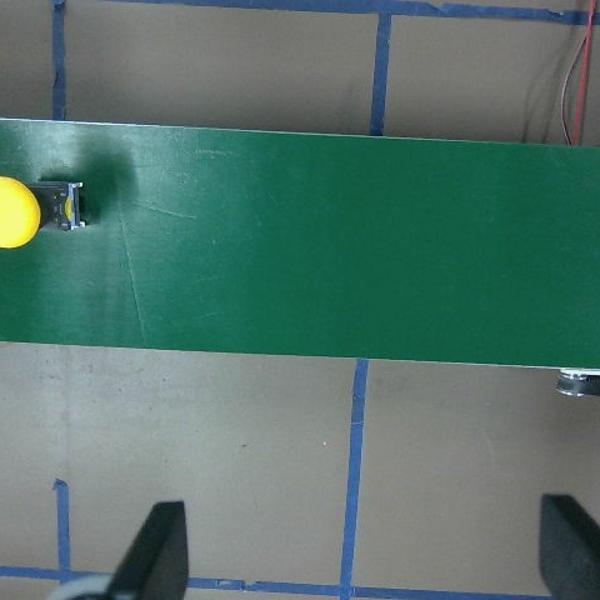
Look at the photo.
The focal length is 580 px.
Compute the lateral displacement of the yellow button from the center of the fingertips.
a: 8 in to the right
b: 8 in to the left
Answer:
b
how far ahead along the gripper direction is the yellow button
a: 15 in
b: 7 in
c: 31 in
d: 65 in
Answer:
b
